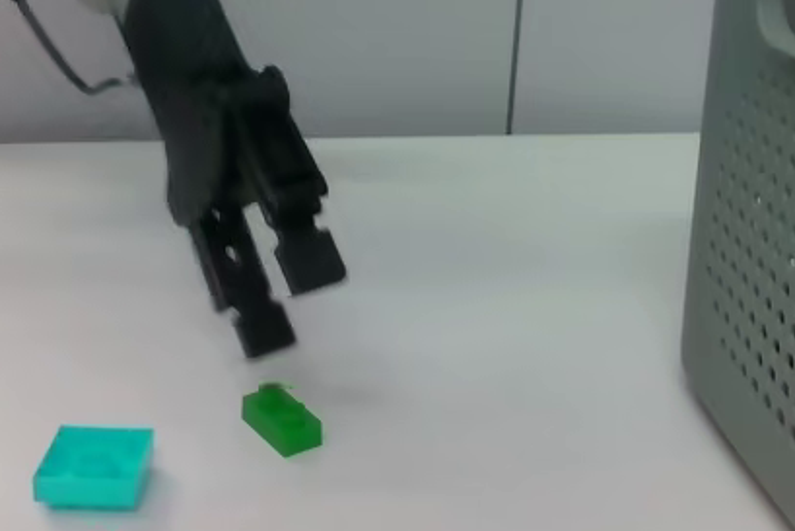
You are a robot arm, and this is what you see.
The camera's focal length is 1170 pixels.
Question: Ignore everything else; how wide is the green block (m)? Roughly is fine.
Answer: The estimated width of the green block is 0.02 m.

